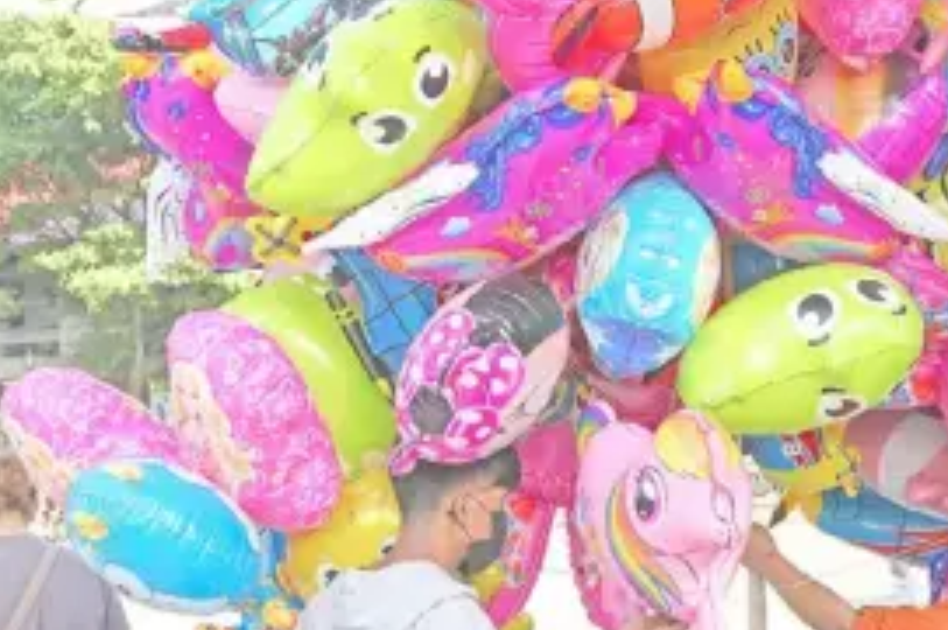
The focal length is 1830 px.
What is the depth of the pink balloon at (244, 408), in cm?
274.0
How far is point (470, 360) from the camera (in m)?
2.523
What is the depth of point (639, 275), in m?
2.535
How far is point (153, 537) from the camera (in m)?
2.609
